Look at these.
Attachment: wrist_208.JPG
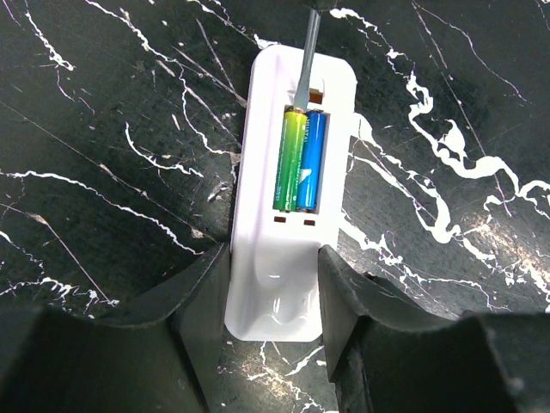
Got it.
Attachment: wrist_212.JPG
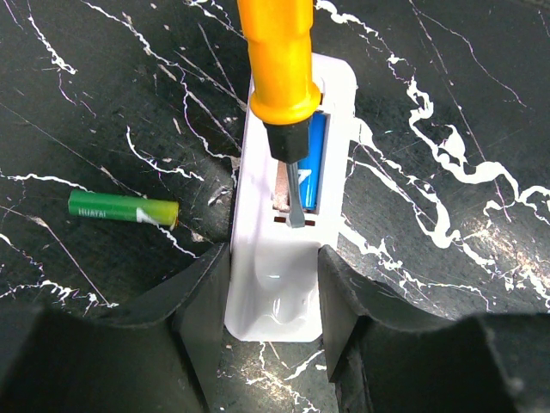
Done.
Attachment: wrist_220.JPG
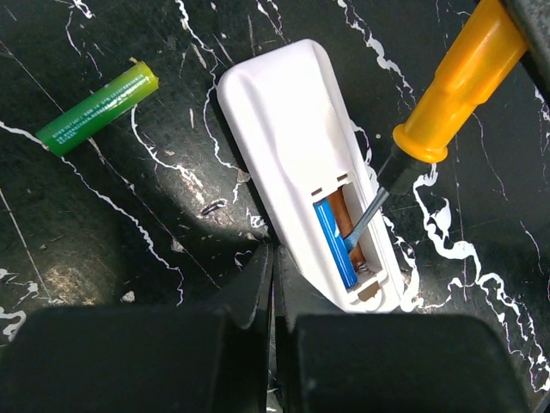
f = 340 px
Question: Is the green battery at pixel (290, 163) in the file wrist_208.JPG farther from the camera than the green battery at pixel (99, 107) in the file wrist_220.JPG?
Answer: yep

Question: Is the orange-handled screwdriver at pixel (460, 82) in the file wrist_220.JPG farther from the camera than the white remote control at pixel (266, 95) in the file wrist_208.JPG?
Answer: nope

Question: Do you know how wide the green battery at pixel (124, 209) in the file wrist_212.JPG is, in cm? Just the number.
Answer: 1.0

